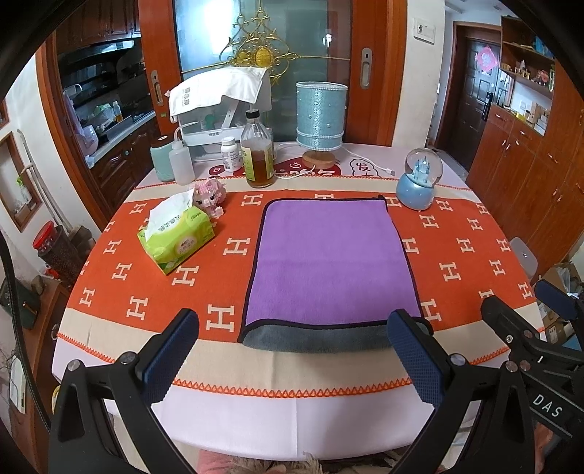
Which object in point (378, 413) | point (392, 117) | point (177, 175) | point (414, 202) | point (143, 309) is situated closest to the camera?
point (378, 413)

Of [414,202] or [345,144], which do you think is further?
[345,144]

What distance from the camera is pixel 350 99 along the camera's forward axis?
0.659 meters

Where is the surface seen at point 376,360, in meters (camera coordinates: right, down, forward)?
(0.125, 0.164, 0.280)

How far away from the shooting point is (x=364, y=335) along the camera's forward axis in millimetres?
289

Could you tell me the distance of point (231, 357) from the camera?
0.949 ft

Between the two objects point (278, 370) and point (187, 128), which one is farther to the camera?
point (187, 128)

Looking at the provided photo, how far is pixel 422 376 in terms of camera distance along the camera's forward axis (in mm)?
70

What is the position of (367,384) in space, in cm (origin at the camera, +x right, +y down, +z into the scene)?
(10.7, 19.1, 25.7)

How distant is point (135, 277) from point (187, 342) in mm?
391

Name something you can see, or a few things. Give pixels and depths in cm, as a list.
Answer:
- blue lamp (321, 120): 50.7 cm
- pink toy (210, 194): 45.3 cm
- bottle (258, 153): 48.3 cm
- green tissue pack (175, 240): 36.7 cm
- snow globe (419, 180): 45.5 cm
- purple towel (332, 263): 39.4 cm

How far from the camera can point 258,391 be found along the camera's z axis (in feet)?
0.843

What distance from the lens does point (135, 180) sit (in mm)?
1432

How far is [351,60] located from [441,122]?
2864 mm

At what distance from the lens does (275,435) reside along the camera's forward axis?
215 millimetres

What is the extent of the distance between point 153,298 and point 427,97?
103.9 centimetres

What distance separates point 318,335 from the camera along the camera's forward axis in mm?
296

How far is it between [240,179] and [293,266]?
1.090ft
